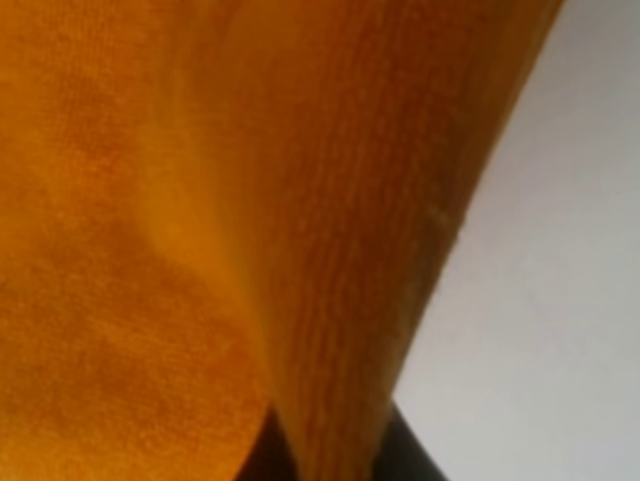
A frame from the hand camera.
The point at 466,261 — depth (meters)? 0.175 meters
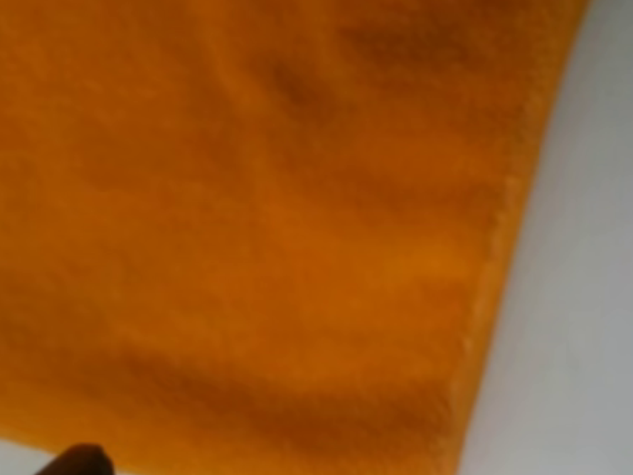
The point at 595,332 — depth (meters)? 0.210 meters
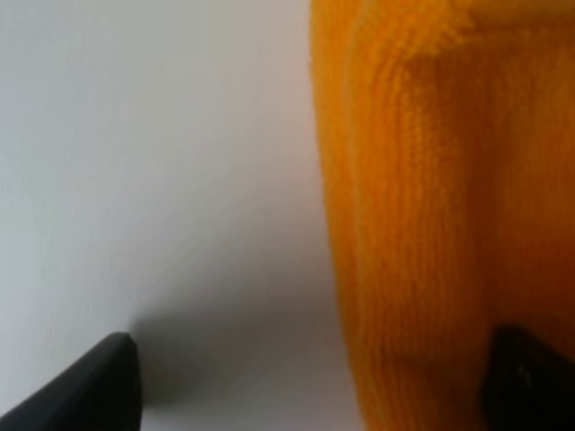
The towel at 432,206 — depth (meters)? 0.096 meters
